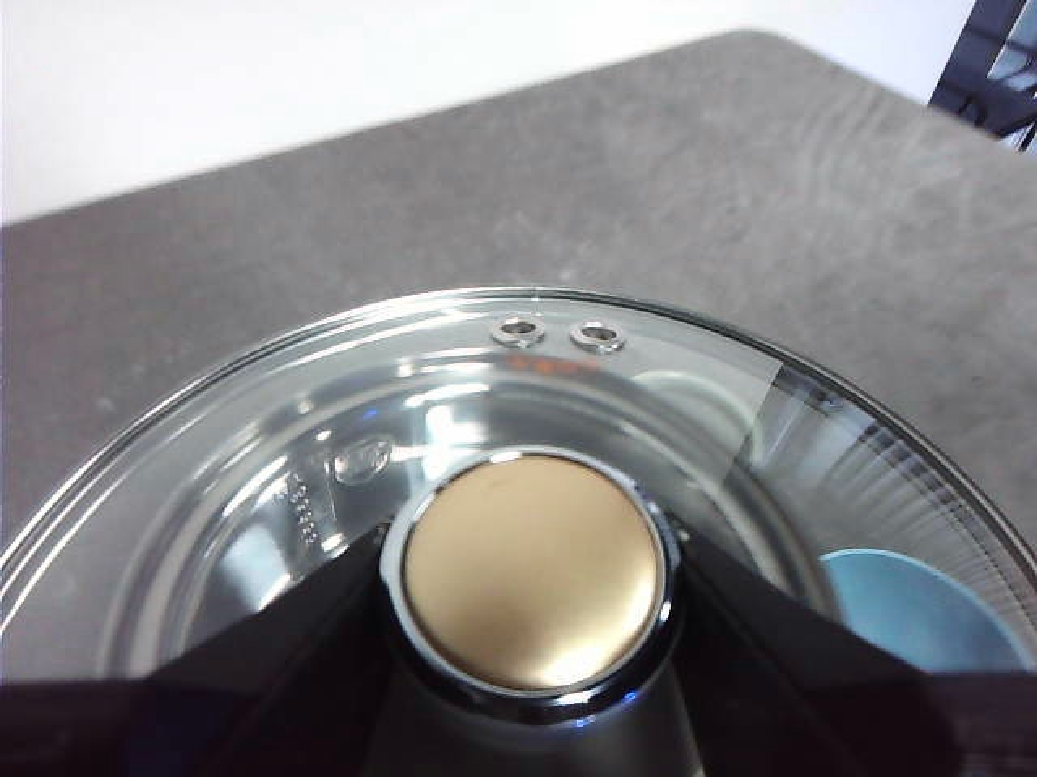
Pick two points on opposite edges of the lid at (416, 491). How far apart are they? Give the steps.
True size ≈ 19.6 cm
Opposite edges: (57, 491), (976, 491)
Size in pixels = 976 − 57 = 919 px
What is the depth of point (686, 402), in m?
0.185
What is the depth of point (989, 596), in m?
0.147
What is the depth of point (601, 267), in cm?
58.1
